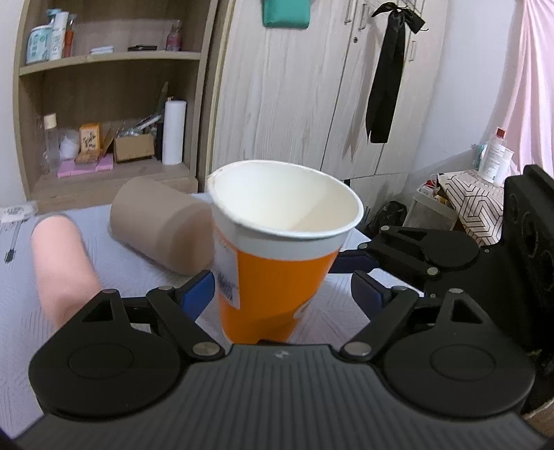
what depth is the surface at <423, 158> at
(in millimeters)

1233mm

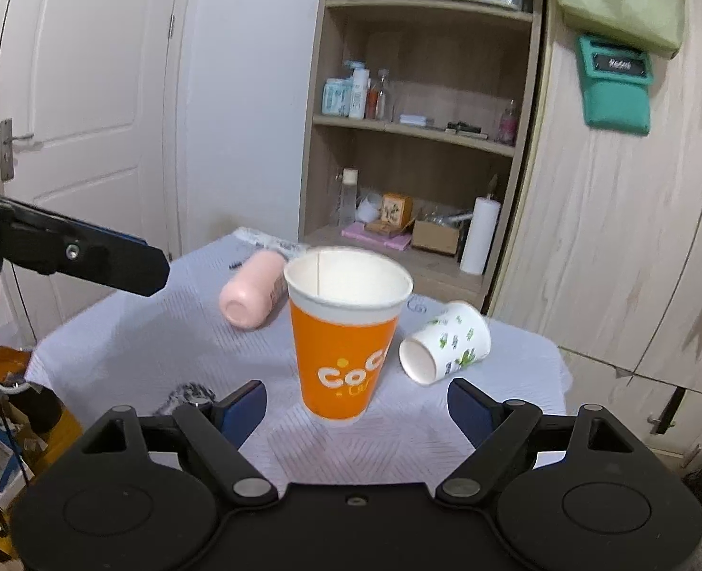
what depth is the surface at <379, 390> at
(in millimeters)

341mm

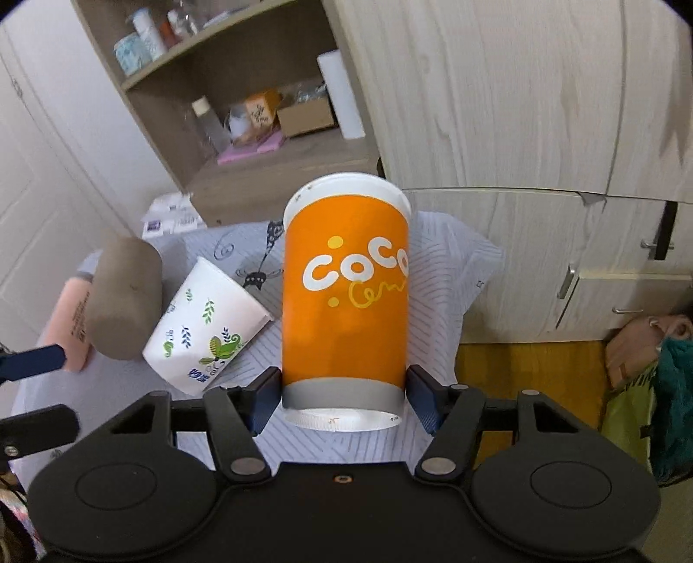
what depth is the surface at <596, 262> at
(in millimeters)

507mm

